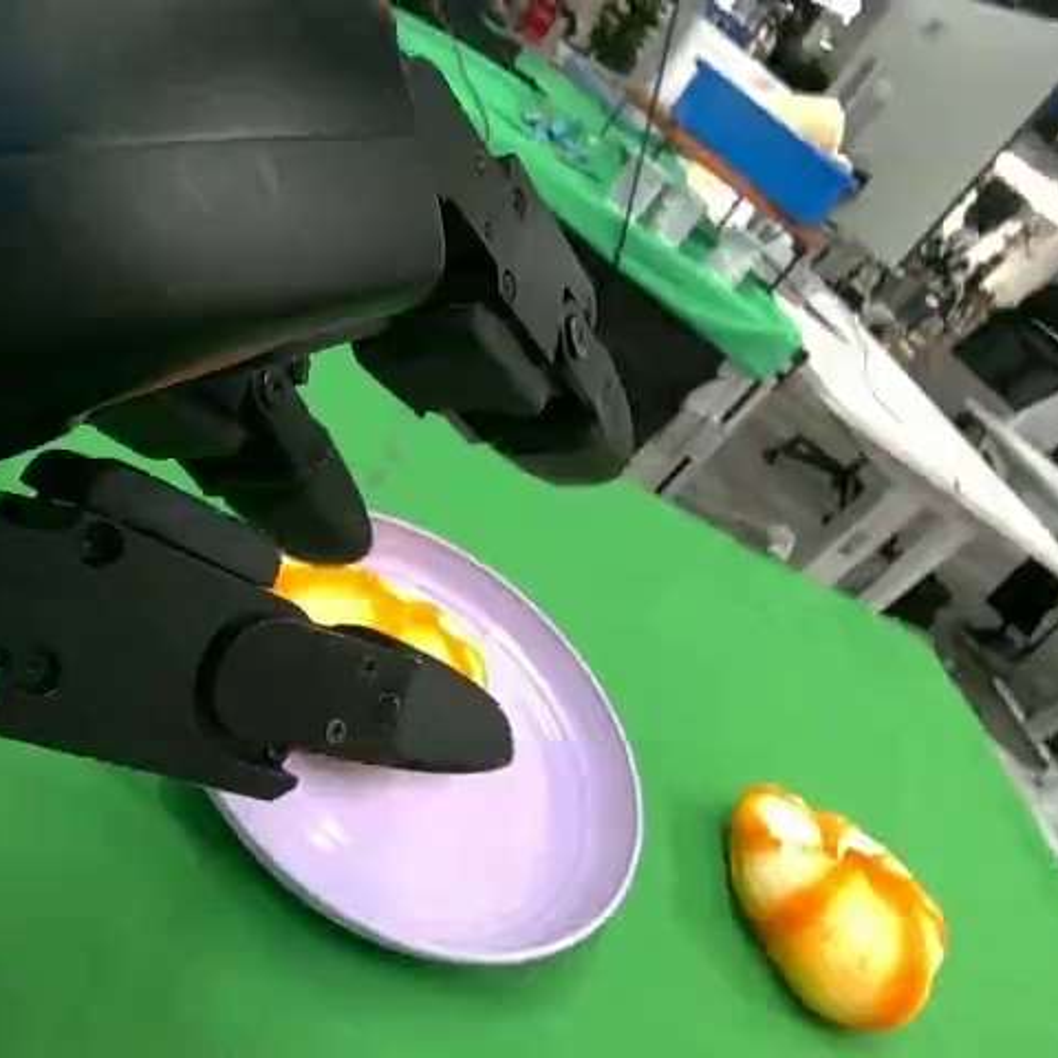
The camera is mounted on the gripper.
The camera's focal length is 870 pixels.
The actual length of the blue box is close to 234 mm.
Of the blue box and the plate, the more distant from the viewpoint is the blue box.
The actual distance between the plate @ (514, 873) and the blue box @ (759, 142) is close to 994 mm.
